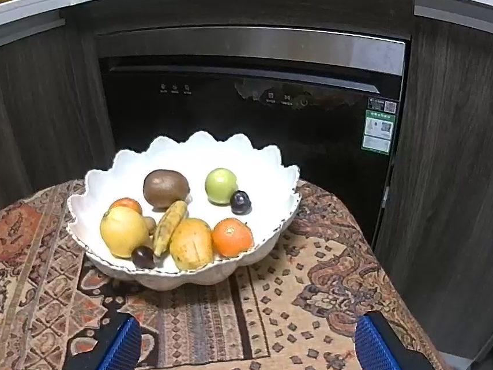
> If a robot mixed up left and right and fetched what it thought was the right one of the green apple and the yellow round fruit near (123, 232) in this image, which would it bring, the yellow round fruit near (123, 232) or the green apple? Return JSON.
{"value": "the yellow round fruit"}
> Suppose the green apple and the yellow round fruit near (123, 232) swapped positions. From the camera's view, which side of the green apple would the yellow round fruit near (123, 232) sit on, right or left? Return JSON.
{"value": "right"}
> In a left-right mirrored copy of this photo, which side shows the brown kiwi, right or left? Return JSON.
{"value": "right"}
